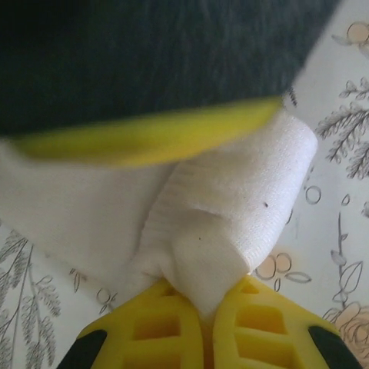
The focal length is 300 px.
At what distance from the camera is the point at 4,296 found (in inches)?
5.03

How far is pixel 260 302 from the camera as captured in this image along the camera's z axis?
0.233 ft

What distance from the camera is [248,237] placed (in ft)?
0.257

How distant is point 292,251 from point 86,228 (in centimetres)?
7.5

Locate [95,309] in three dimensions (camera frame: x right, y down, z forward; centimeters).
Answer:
(-3.5, 4.9, 11.9)

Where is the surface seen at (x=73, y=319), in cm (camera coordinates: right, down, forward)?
(-4.4, 5.3, 12.0)

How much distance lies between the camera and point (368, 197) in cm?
10.6

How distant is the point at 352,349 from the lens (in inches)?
3.89

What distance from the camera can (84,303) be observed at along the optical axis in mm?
121

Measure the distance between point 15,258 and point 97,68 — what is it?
0.406ft

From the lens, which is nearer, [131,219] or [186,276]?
[186,276]

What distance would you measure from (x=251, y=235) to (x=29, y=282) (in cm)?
9.9

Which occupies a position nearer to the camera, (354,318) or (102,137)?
(102,137)

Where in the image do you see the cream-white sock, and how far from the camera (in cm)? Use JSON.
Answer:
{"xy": [237, 200], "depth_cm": 8.1}

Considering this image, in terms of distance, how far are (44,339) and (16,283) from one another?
26mm

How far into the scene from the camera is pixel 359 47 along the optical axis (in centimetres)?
11.5

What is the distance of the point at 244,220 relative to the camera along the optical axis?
3.12 inches

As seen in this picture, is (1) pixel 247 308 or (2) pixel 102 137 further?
(1) pixel 247 308
